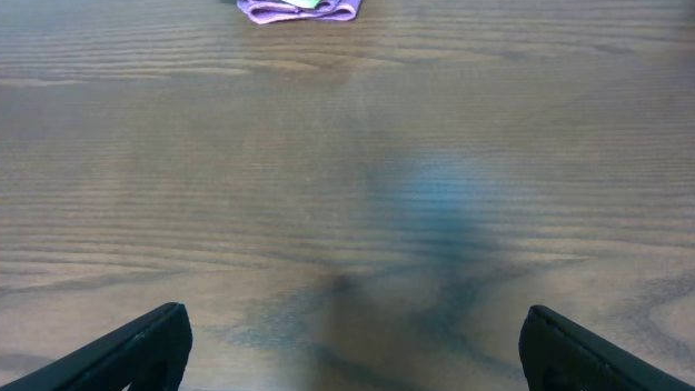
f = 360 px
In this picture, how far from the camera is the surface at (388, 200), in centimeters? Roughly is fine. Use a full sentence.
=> The surface at (388, 200) lies at roughly 24 cm from the camera.
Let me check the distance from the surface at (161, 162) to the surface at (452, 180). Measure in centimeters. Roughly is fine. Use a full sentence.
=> The distance of the surface at (161, 162) from the surface at (452, 180) is about 22 cm.
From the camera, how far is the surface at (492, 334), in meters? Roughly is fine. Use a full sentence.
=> The camera is separated from the surface at (492, 334) by 0.20 m.
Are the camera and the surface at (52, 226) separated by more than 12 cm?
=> Yes
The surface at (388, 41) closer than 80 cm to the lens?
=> Yes
